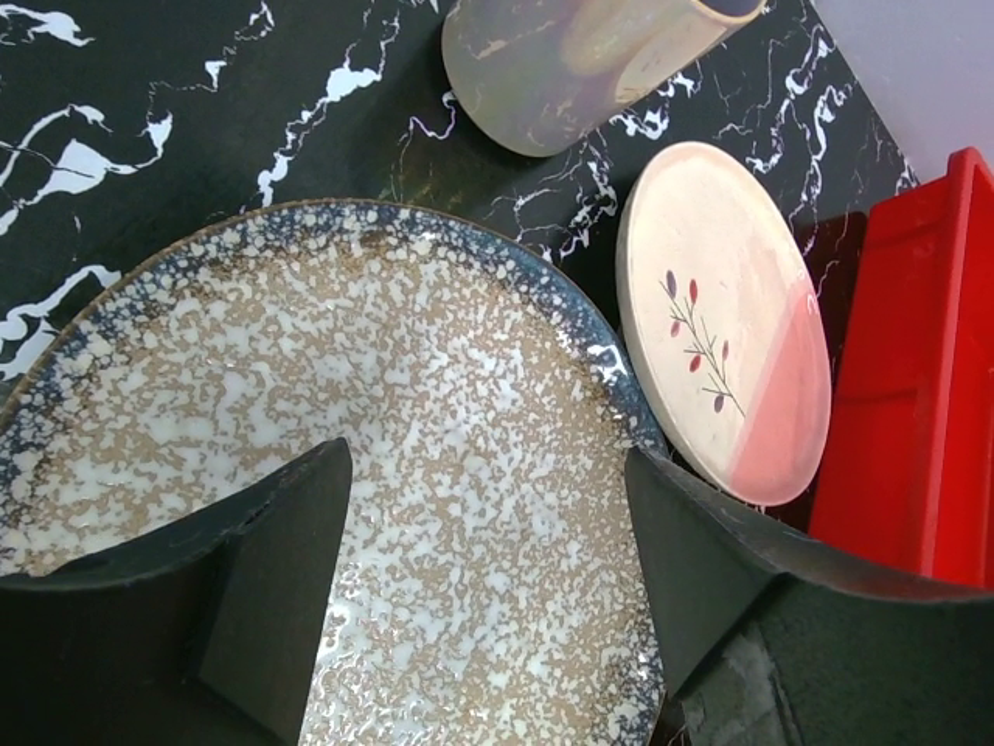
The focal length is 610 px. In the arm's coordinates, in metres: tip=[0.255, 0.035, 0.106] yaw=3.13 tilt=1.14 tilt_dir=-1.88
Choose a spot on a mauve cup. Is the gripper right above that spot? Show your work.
Mauve cup: at (576, 62)
Going straight down, the gripper lands at: (355, 468)
Gap right in the picture ≈ 0.055 m
Gap up in the picture ≈ 0.155 m
Picture right, in the arm's axes = (cos(yaw), sin(yaw)) = (cos(3.13), sin(3.13)) = (-1.000, 0.012)
Picture up, in the arm's axes = (-sin(yaw), cos(yaw)) = (-0.012, -1.000)
Move = gap right · picture right + gap up · picture up = 0.055 · (-1.000, 0.012) + 0.155 · (-0.012, -1.000) = (-0.057, -0.154) m
Goal = tip + move = (0.255, 0.035) + (-0.057, -0.154) = (0.198, -0.119) m
Distance to move = √((-0.057)² + (-0.154)²) = 0.164 m
Lined up (within 0.02 m)? 0.164 ≥ 0.02, so no
